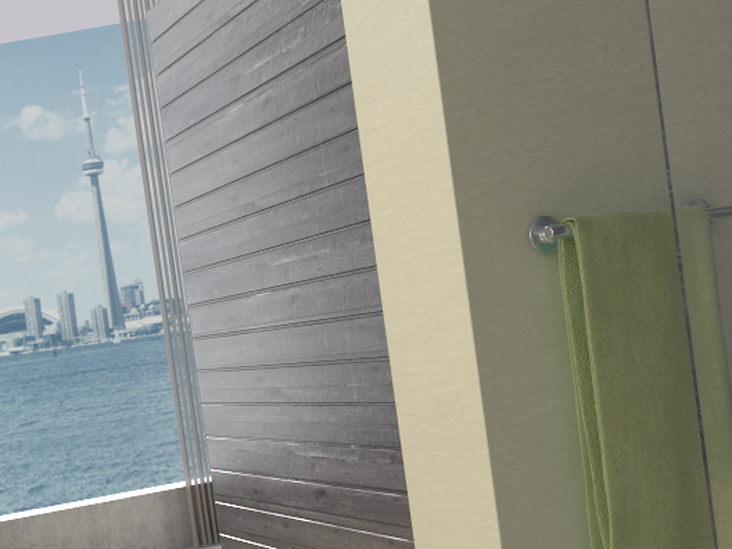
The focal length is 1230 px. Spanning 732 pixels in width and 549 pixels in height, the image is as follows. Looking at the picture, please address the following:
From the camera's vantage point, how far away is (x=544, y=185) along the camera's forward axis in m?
1.50

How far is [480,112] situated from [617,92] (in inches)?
8.0

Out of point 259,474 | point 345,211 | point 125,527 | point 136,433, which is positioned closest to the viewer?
point 345,211

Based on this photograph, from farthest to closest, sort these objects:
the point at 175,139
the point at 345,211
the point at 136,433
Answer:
the point at 136,433 → the point at 175,139 → the point at 345,211

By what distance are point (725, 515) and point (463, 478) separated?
0.39 meters

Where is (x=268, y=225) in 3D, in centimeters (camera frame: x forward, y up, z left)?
(397, 16, 32)

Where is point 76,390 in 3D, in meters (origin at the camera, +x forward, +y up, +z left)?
(33.95, -3.24, 8.13)

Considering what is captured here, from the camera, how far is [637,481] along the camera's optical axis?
4.75ft

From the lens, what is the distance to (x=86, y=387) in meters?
33.9

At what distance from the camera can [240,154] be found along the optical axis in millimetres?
4097

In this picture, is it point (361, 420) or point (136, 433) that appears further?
point (136, 433)

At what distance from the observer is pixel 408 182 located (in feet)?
5.00

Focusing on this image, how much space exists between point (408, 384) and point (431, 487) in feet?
0.44

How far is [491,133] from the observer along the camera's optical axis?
58.0 inches

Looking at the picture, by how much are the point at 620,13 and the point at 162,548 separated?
157 inches

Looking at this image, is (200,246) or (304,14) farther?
(200,246)

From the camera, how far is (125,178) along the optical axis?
34.1m

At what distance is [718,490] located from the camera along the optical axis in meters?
1.16

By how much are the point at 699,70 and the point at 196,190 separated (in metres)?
3.46

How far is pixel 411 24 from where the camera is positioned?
1.48 meters

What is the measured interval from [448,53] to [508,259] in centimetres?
25

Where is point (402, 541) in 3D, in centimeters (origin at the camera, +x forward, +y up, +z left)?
(342, -75, -10)
